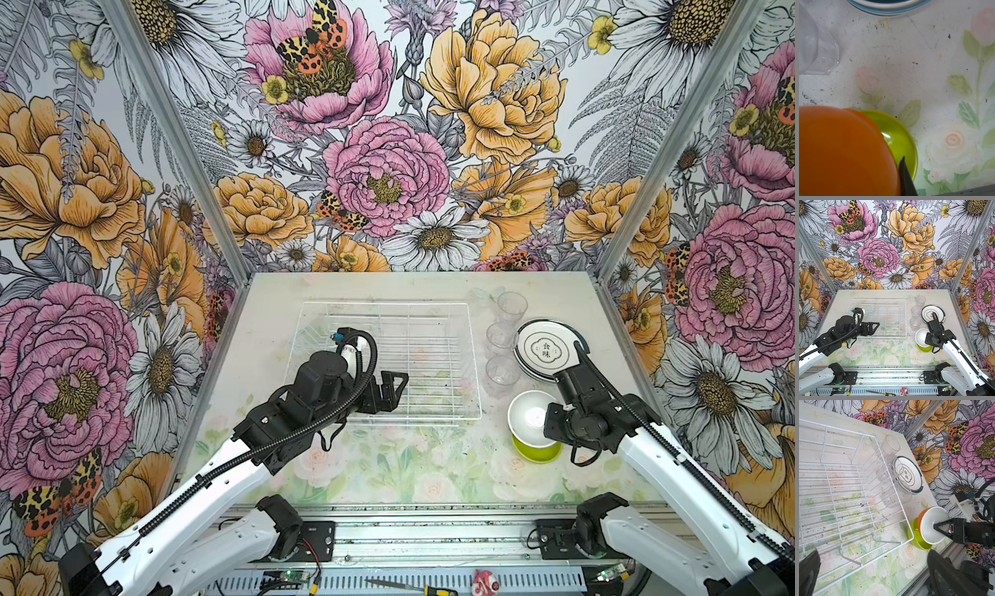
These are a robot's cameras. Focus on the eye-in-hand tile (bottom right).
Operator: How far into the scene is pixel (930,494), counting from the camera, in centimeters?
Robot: About 72.0 cm.
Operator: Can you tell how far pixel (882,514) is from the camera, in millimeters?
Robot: About 415 mm.
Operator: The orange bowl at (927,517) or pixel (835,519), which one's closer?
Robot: Pixel (835,519).
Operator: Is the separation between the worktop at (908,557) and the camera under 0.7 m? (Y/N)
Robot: Y.
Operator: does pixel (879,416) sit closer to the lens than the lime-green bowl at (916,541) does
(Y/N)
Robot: N.
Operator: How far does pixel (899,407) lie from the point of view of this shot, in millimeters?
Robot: About 627 mm.
